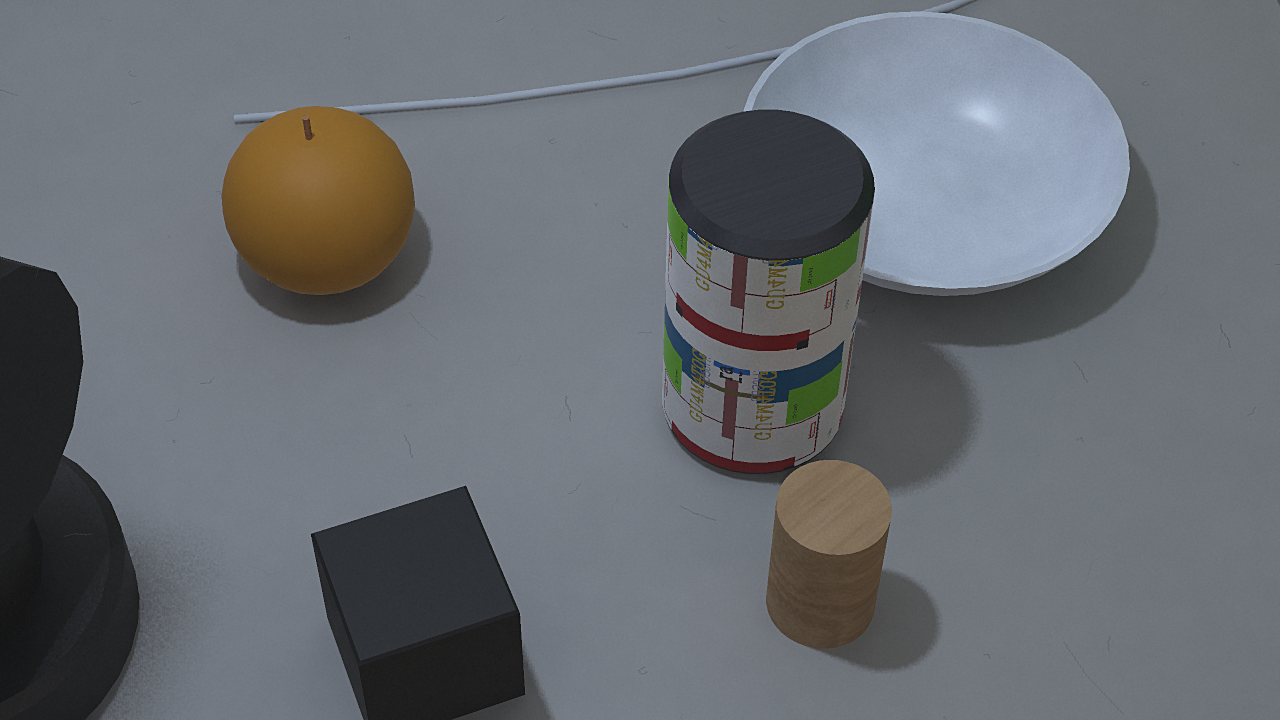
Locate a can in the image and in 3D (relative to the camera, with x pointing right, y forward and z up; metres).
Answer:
(762, 287), at (0.039, 0.657, 0.023)

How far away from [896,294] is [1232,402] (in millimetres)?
130

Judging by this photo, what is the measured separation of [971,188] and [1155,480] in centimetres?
14.8

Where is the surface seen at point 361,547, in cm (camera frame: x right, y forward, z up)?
(-8.8, 65.7, -5.9)

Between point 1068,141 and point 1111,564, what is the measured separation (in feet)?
0.616

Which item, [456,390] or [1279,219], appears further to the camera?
[1279,219]

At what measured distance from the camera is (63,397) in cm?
61.5

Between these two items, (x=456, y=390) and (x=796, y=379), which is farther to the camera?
(x=456, y=390)

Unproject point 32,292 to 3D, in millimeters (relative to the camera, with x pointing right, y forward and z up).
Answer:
(-169, 580, 19)

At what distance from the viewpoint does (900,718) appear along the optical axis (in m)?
0.679

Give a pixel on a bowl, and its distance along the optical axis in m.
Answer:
[960,145], 0.839 m

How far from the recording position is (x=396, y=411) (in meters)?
0.756

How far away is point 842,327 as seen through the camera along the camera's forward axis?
69.1cm

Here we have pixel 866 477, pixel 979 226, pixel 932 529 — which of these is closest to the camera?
pixel 866 477

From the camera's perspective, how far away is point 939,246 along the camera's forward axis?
0.804m

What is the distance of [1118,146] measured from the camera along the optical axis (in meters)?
0.797

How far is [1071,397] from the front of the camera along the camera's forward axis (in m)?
0.764

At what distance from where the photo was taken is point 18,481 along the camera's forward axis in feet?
1.974

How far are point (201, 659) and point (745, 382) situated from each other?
0.664ft
